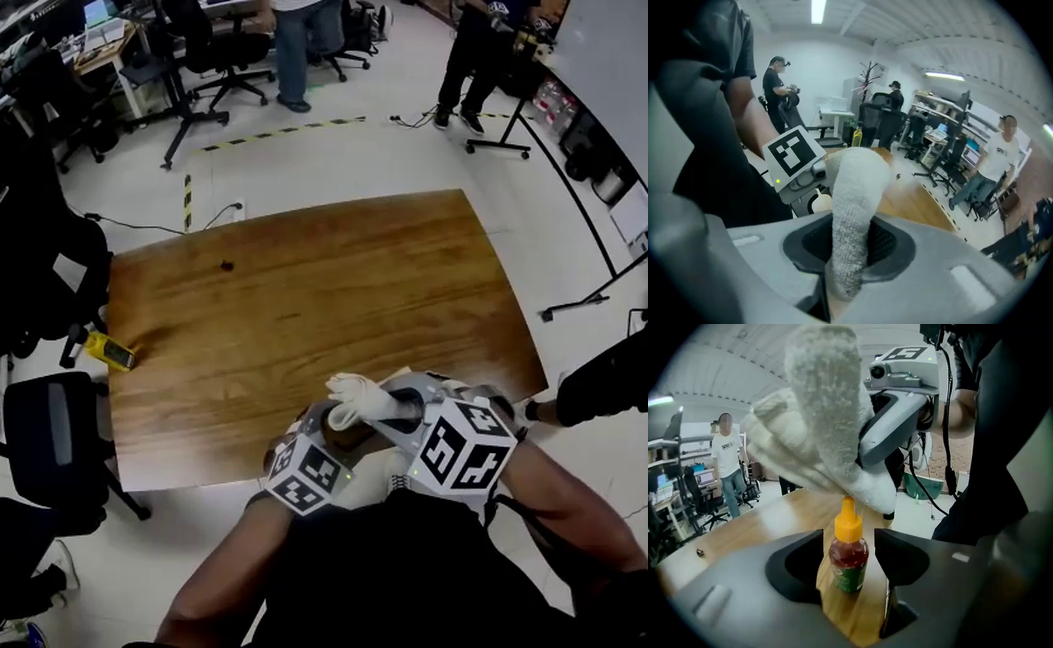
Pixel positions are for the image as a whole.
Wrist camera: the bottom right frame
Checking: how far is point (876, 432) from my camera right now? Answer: Depth: 84 mm.
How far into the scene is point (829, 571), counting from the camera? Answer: Its depth is about 160 mm.
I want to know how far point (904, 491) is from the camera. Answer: 2755 mm, roughly.
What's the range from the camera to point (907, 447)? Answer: Roughly 137 mm from the viewpoint.
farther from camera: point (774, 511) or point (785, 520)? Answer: I'd go with point (774, 511).
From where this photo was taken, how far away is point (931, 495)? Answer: Looks like 2181 mm.
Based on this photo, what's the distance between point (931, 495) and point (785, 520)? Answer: Close to 3111 mm.
